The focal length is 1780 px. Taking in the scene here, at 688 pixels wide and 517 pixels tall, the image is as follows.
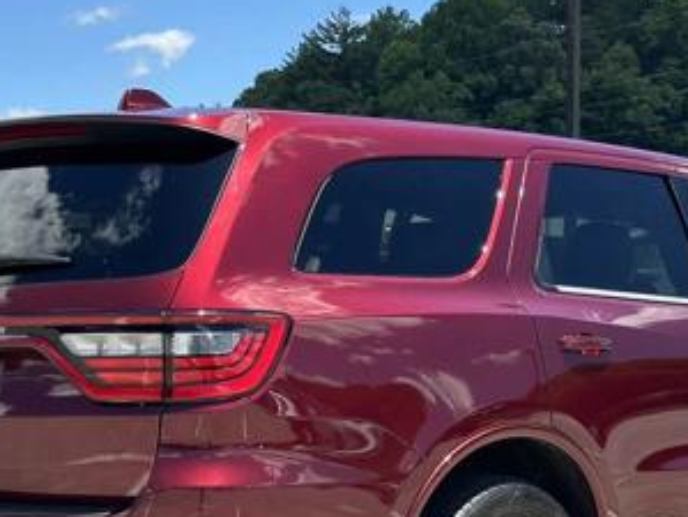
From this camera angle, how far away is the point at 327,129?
17.2 feet

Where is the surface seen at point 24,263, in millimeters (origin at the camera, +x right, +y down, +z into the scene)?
(-897, 14, 5054)

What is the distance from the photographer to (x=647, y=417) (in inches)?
223

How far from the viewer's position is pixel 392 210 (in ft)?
17.3

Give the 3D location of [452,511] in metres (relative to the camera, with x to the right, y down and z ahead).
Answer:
(0.31, 0.72, 5.06)

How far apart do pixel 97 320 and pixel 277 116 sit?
873mm

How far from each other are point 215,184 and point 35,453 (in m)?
0.88

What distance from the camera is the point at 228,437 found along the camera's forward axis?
4.60 metres

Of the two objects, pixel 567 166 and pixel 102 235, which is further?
pixel 567 166

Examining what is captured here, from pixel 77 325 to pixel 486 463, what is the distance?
1323 mm

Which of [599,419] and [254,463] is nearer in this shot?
[254,463]

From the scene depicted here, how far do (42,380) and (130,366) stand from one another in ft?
0.94

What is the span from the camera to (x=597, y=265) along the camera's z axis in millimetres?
5818

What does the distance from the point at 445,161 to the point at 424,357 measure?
2.57ft

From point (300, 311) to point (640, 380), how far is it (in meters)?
1.40

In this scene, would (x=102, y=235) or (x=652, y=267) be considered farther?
(x=652, y=267)

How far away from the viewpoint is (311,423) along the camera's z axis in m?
4.70

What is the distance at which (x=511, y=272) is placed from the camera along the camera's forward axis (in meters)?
5.46

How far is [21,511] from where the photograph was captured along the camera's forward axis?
4829 mm

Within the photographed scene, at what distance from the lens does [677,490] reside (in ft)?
18.9

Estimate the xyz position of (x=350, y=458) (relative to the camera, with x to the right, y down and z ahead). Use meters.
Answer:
(0.02, 0.54, 4.76)
